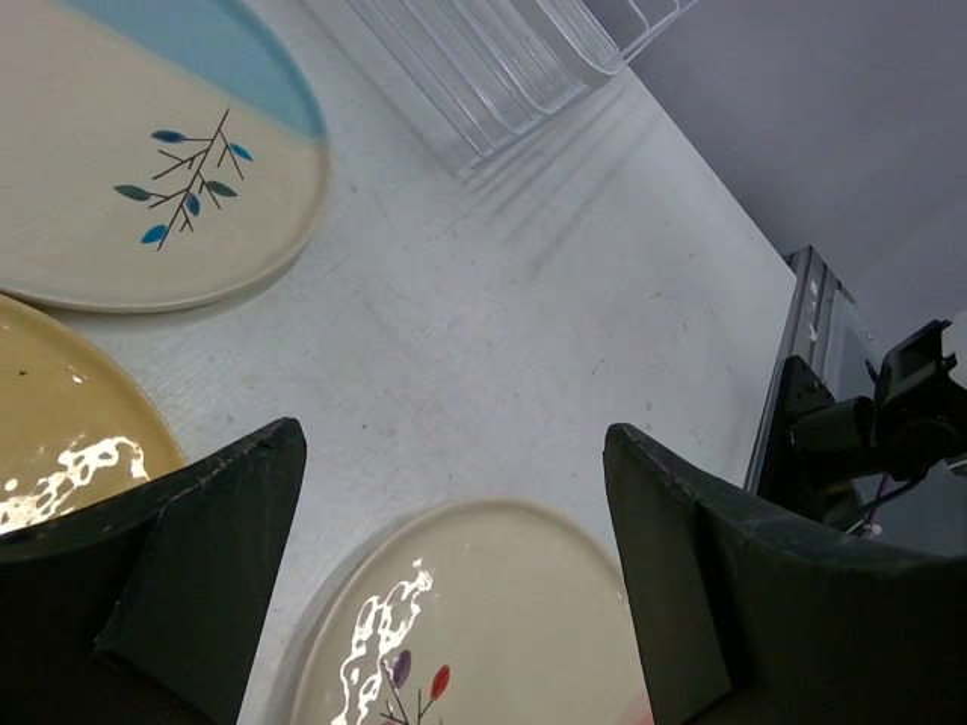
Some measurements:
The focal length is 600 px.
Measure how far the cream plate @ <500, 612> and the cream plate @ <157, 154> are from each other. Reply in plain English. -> A straight line from the cream plate @ <500, 612> to the cream plate @ <157, 154> would be 27.0 cm long.
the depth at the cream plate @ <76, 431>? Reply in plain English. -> The distance from the camera to the cream plate @ <76, 431> is 21.4 cm.
